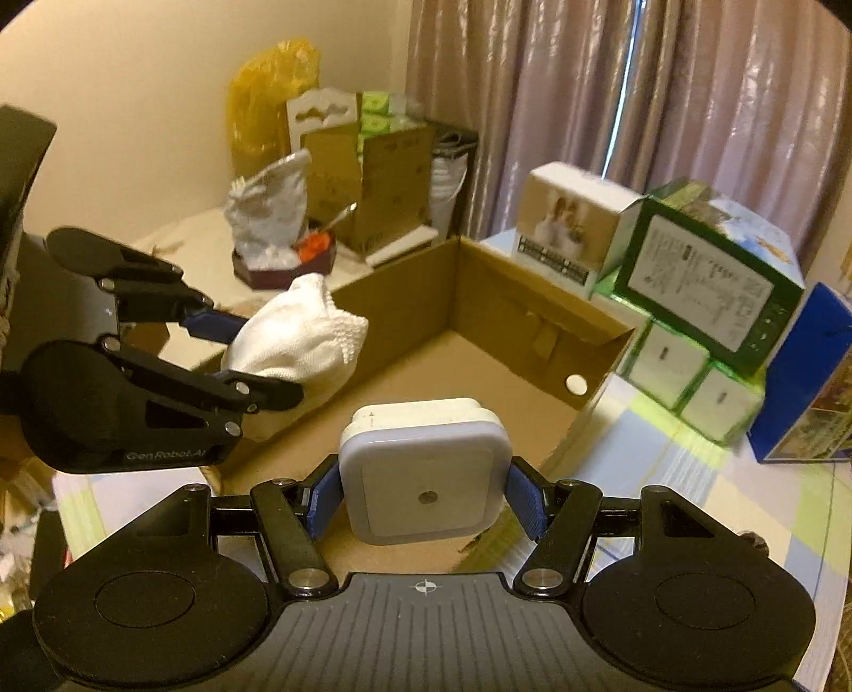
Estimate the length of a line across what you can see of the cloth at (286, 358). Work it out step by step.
Actual size ≈ 6.4 cm
Opposite edges: (250, 317), (326, 402)
Size in pixels = √((326 - 250)² + (402 - 317)²) = 114 px
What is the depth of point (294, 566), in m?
0.06
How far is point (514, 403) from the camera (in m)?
0.43
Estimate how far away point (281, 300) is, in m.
0.20
